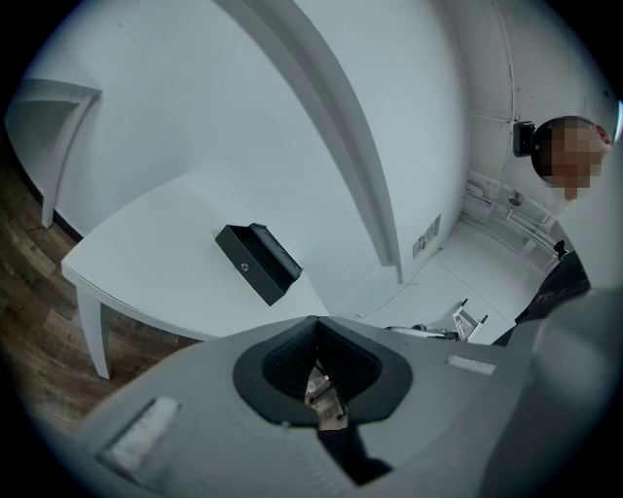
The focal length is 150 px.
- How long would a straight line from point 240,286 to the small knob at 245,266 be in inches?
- 2.1 inches
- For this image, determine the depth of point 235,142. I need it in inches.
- 18.5 inches
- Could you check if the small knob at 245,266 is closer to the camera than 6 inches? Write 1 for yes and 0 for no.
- 0
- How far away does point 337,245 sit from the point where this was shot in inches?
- 39.6 inches
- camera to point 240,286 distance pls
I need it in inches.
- 12.8 inches
